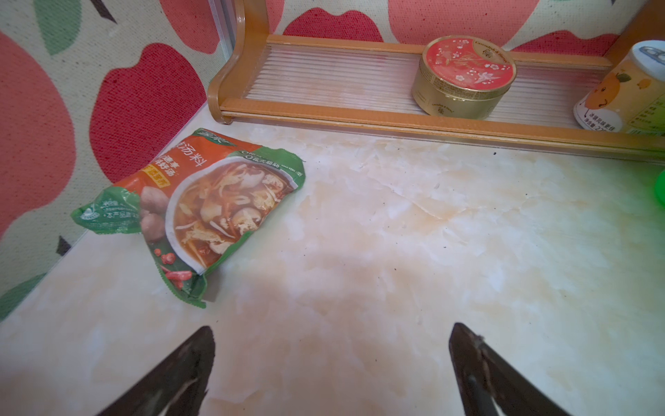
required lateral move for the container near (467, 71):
Right.
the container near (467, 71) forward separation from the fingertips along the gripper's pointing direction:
0.213 meters.
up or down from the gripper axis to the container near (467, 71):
Up.
